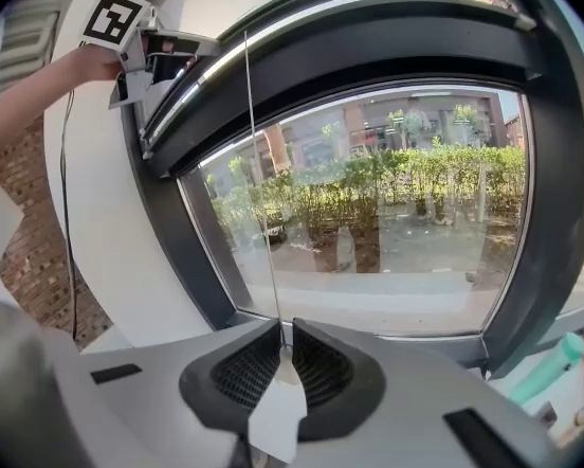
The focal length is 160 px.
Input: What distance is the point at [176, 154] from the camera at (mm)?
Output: 301
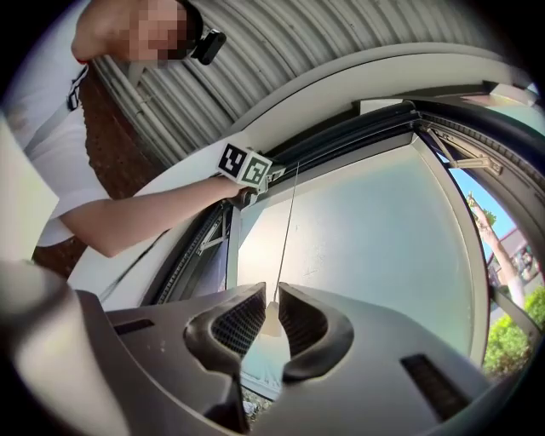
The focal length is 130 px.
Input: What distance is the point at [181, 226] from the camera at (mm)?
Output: 476
